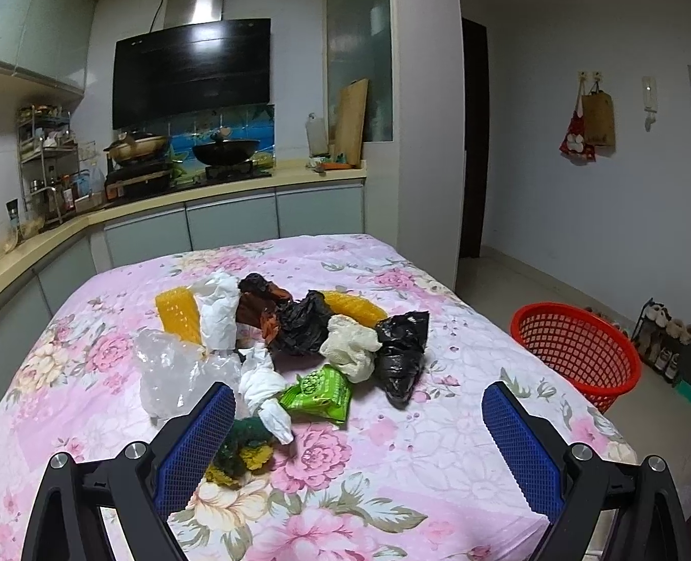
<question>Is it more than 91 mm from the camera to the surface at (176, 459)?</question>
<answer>no</answer>
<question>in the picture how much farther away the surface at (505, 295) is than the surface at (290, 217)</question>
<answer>That's about 607 mm.</answer>
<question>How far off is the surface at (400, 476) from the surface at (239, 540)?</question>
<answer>About 113 mm.</answer>
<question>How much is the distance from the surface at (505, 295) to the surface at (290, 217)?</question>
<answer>roughly 1437 mm</answer>
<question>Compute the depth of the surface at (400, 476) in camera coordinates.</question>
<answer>Its depth is about 174 mm.</answer>
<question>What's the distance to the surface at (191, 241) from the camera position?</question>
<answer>Looks like 1118 mm.</answer>
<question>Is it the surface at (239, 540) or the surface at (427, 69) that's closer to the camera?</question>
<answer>Pretty sure it's the surface at (239, 540).</answer>
